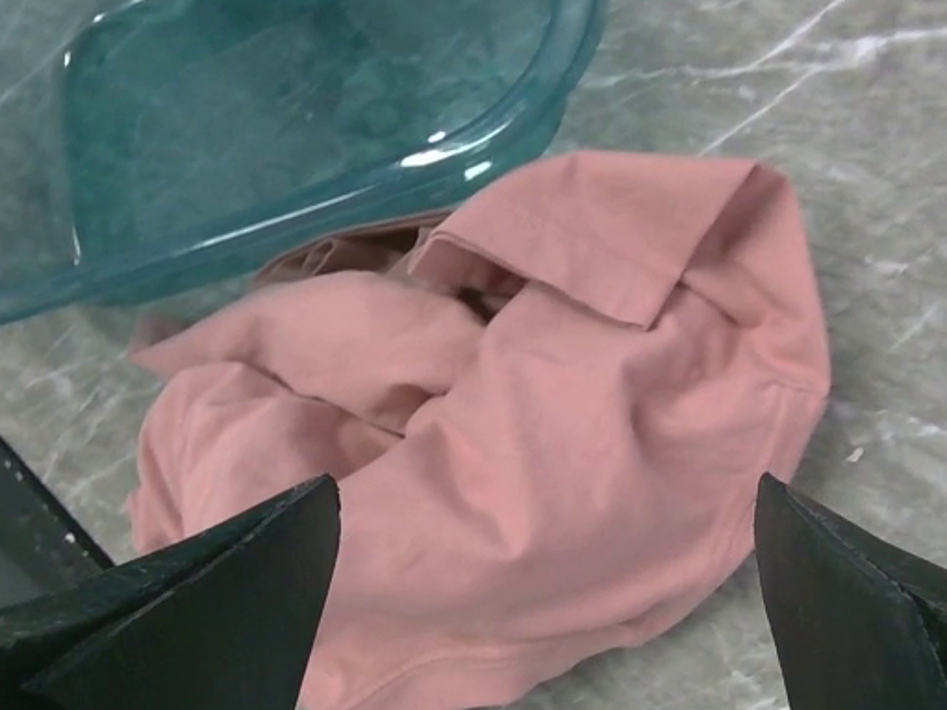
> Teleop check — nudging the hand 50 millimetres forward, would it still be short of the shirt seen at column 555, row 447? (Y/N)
Y
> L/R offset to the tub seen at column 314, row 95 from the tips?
Left 13.6 centimetres
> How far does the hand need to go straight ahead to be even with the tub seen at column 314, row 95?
30.1 centimetres
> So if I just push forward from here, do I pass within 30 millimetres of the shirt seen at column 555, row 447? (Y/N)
N
